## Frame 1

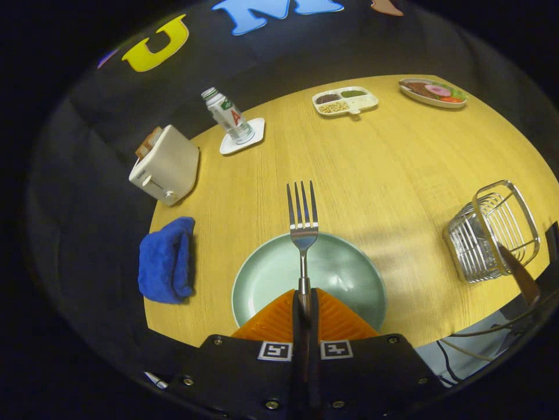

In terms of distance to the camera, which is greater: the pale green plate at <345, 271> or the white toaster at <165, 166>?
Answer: The white toaster.
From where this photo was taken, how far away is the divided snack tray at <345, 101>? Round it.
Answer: 40 cm.
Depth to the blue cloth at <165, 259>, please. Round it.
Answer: 26 cm.
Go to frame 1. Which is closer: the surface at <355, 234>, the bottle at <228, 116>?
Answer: The surface at <355, 234>.
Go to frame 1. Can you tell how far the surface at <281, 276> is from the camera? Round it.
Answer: 23 cm.
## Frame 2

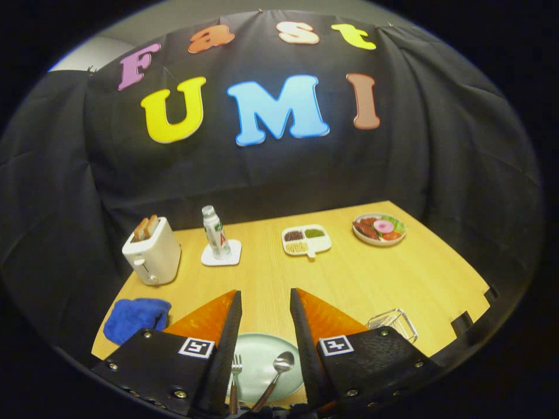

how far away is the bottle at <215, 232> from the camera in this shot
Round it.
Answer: 51 cm.
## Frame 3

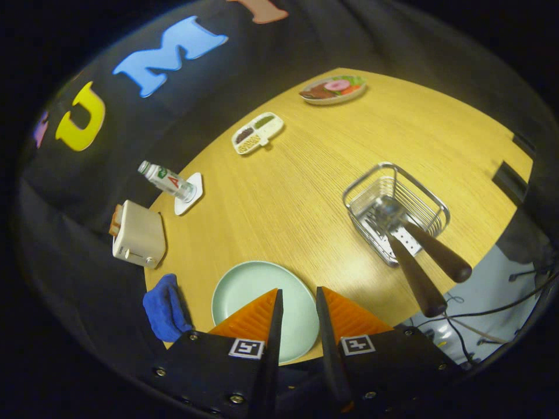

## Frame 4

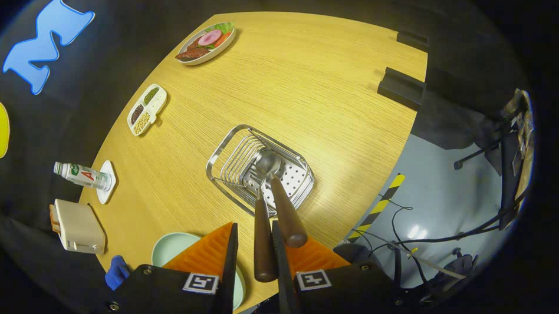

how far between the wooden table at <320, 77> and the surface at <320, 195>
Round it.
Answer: 22 cm.
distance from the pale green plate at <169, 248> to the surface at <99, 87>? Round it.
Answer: 66 cm.
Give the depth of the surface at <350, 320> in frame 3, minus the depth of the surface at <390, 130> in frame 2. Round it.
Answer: -66 cm.
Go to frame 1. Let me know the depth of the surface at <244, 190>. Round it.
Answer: 36 cm.
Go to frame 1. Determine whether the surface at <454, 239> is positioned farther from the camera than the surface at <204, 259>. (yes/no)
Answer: No.
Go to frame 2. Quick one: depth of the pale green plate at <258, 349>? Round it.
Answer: 26 cm.
